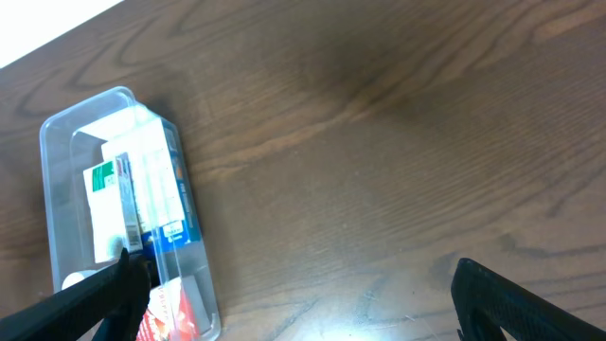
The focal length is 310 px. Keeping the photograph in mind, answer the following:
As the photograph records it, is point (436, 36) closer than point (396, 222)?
No

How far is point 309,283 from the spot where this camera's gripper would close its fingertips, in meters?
0.279

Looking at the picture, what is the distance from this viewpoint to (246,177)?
1.299ft

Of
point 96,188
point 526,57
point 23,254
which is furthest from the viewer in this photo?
point 23,254

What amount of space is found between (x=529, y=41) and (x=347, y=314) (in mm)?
368

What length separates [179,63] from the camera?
0.451m

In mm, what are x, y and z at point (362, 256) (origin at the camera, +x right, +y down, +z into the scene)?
(70, 98, 347)

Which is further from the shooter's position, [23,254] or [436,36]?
[23,254]

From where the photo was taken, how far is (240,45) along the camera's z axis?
431mm

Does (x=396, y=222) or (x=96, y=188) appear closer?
(x=396, y=222)

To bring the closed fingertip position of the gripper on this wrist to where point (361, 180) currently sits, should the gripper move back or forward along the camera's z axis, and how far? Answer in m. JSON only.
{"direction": "forward", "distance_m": 0.266}

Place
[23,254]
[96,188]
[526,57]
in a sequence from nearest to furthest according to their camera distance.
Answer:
1. [526,57]
2. [96,188]
3. [23,254]

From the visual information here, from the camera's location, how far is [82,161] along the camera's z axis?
40.1 cm

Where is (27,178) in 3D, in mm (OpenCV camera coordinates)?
(-434, 15, 485)

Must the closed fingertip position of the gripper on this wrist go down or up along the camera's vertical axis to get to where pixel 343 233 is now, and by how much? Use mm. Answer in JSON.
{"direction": "down", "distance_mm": 40}

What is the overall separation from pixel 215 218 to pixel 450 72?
0.338m

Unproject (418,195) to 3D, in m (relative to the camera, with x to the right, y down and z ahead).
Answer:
(0.133, 0.030, 0.343)

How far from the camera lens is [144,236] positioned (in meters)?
0.375

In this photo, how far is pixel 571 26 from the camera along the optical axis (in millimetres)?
335

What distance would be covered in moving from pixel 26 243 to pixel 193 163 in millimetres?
301

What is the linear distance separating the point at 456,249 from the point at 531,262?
0.070 meters

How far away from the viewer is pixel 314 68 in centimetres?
39.8

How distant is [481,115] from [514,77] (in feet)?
0.184

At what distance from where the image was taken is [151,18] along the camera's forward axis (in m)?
0.479

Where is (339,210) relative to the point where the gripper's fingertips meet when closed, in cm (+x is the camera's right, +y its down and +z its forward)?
(4.6, 1.4, 26.7)

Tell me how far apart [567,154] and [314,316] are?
1.051 feet

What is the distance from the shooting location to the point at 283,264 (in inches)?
14.43
